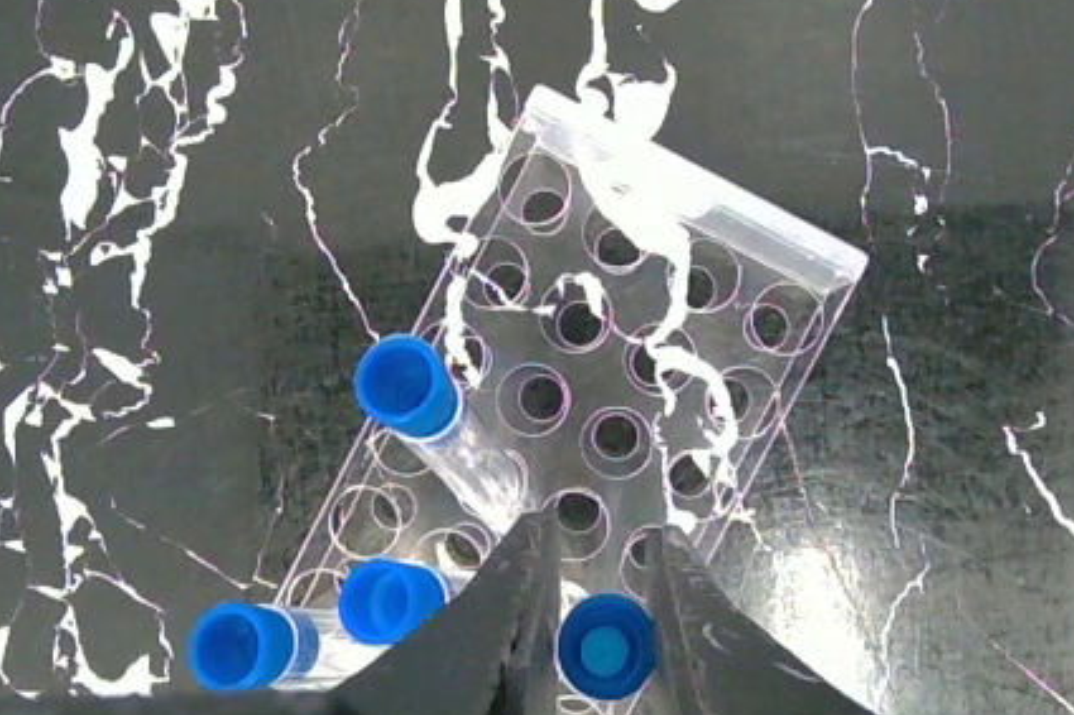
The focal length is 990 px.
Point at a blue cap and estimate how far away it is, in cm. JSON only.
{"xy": [607, 635], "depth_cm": 12.5}
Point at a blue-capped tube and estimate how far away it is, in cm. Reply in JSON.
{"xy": [405, 387], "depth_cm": 14.7}
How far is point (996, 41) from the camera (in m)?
0.23
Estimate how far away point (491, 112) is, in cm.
23.0
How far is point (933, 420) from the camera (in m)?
0.23
